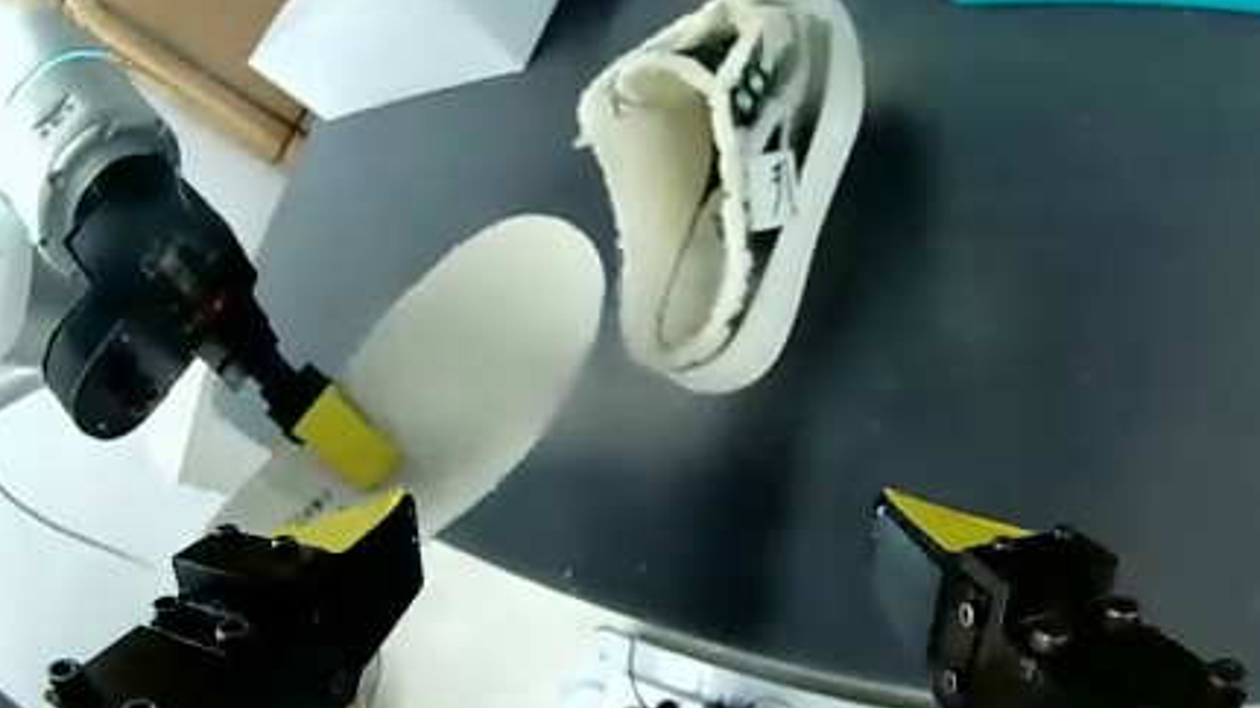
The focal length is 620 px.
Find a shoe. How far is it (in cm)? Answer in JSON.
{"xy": [720, 127], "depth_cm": 24.9}
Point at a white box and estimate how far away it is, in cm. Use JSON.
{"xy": [416, 4], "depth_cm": 45.4}
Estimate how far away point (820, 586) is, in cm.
24.6
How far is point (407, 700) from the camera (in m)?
1.159
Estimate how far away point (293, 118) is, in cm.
130.6
